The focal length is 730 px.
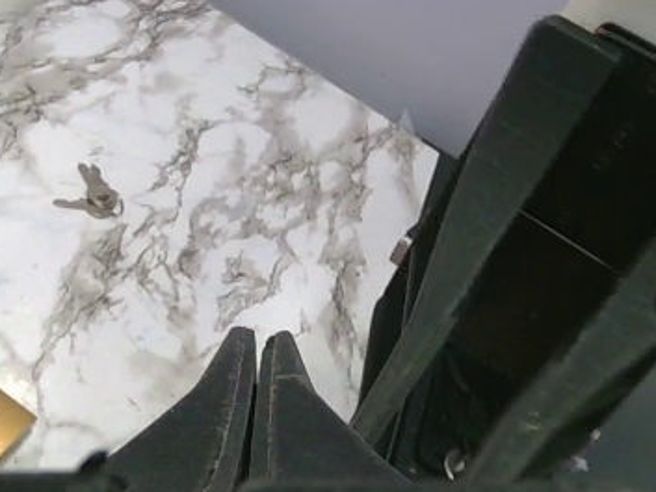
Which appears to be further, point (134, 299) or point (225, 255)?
point (225, 255)

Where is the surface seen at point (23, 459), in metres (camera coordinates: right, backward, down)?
(-0.164, -0.381, 0.115)

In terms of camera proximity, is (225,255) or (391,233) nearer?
(225,255)

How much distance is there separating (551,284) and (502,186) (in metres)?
0.041

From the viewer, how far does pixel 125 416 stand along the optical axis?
1.391 feet

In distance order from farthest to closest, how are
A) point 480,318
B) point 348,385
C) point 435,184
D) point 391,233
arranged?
point 435,184 > point 391,233 > point 348,385 > point 480,318

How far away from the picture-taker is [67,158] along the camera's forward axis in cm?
51.5

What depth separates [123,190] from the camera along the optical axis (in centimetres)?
52.4

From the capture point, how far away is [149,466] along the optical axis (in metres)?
0.080

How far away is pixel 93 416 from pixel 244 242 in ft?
0.607

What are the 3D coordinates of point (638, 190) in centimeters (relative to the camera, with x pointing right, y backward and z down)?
(7.7, -18.5, -1.4)

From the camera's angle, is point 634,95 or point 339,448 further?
point 634,95

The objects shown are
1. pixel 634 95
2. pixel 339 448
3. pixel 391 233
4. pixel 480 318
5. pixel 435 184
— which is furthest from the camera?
pixel 435 184

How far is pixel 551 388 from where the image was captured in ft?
0.546

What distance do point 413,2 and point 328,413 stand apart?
0.661 meters

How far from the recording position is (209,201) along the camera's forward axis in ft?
1.828

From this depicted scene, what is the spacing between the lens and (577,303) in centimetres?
20.3

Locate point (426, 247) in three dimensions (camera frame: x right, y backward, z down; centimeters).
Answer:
(2.9, -21.6, 0.1)

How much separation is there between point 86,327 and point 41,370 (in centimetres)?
4.1

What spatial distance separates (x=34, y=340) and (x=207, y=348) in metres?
0.110

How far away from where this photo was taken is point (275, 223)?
57.8 centimetres

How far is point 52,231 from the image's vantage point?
18.67 inches

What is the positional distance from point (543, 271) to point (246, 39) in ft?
1.835
